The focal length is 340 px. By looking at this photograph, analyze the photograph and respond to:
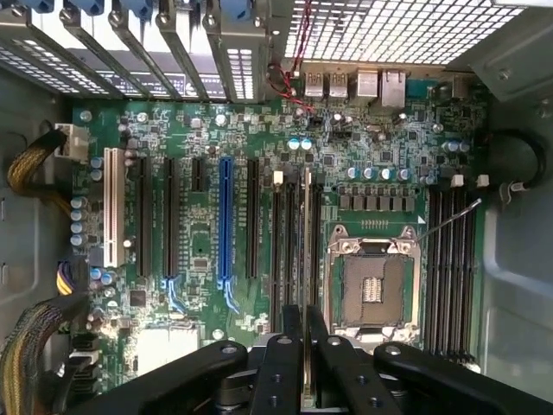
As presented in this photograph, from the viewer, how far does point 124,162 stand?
0.801ft

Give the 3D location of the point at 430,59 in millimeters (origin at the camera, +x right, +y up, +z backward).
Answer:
(101, 99, -219)

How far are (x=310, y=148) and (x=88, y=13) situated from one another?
0.164 m

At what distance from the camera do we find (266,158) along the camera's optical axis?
0.262 metres

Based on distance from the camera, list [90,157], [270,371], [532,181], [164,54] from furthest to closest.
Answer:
[90,157]
[532,181]
[164,54]
[270,371]

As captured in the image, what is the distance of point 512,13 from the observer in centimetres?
15.7

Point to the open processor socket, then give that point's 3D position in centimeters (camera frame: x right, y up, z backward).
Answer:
[372,282], at (7.6, -5.6, -26.8)

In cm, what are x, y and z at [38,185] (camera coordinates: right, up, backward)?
(-15.3, 1.7, -21.7)

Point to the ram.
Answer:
[306, 229]

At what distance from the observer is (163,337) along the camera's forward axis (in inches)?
10.14

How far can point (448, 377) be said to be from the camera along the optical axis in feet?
0.281

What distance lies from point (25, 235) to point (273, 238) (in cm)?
16.5

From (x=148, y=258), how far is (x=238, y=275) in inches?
2.73

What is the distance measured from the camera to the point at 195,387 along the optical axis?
0.087 m

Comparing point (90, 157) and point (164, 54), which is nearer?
point (164, 54)

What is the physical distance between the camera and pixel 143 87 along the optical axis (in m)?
0.229

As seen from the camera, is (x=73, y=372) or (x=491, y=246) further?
(x=491, y=246)

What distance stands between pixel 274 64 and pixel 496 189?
19.3 centimetres

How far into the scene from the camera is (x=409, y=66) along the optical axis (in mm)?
229
